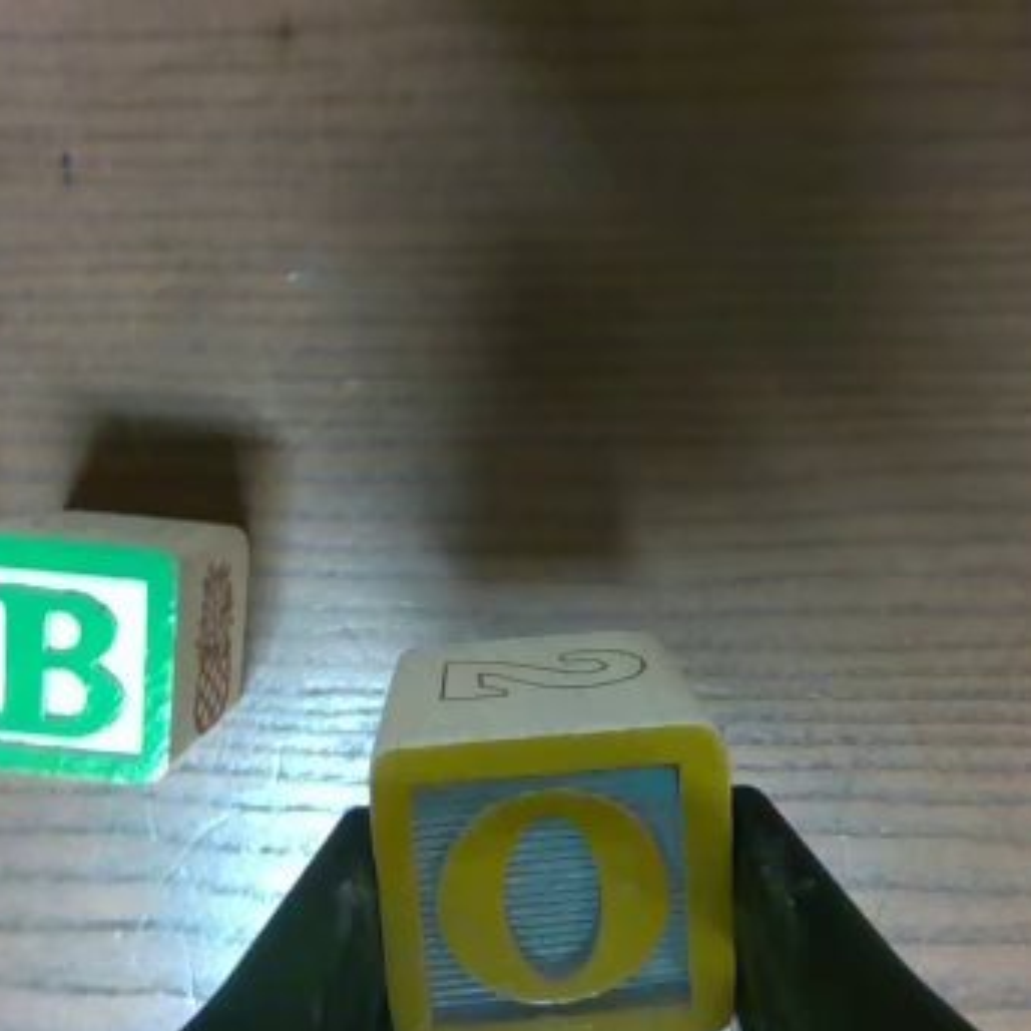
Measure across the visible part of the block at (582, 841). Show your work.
Physical span ≈ 2.9 cm
Opposite edges: (378, 860), (728, 828)
Span in the image = √((728 − 378)² + (860 − 828)²) = 351 px
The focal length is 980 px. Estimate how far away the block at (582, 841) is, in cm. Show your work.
Distance = focal length × physical span ÷ span in the image = 980 × 2.9 ÷ 351 = 8.1 cm
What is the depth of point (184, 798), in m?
0.155
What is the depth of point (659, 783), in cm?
8.1
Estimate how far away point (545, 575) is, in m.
0.150
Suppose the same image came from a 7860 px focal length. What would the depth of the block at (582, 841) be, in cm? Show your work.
Distance = focal length × physical span ÷ span in the image = 7860 × 2.9 ÷ 351 = 64.9 cm
